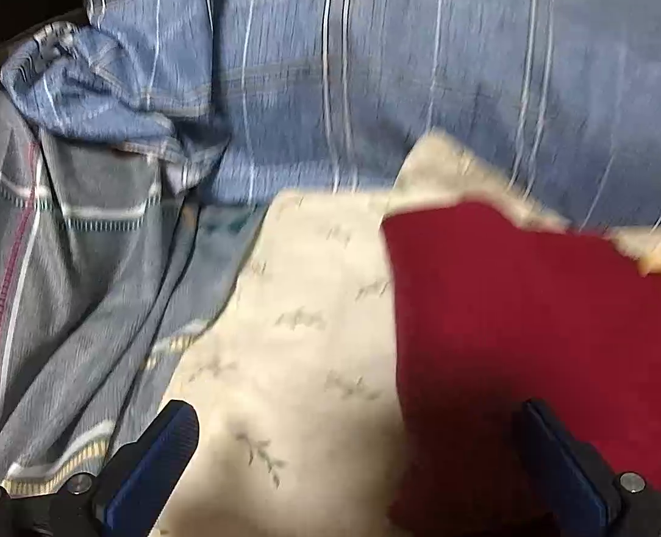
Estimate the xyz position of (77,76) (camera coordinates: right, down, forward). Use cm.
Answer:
(-18.3, -14.0, 19.9)

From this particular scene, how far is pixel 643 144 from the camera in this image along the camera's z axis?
0.19 metres

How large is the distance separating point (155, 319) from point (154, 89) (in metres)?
0.16

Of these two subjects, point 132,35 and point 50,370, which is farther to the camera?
point 132,35

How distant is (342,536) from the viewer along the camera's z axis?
99 mm

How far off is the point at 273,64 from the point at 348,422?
220 mm

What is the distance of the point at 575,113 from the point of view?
19.3cm

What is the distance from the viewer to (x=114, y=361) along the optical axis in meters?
0.16

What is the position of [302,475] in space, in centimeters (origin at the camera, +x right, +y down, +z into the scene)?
(-1.0, 7.0, 11.4)

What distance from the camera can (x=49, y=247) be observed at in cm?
16.9

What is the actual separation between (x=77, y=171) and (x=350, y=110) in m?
0.18

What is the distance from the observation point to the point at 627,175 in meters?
0.20

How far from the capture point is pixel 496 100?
19.9cm

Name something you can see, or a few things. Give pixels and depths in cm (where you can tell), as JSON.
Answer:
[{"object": "small red garment", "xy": [589, 358]}, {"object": "blue striped bedcover", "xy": [436, 47], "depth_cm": 19.4}]

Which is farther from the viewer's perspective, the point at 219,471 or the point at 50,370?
the point at 50,370

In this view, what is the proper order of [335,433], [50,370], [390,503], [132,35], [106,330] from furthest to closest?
[132,35] → [106,330] → [50,370] → [335,433] → [390,503]

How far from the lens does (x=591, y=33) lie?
0.560 feet

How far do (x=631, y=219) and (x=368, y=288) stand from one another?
0.687ft
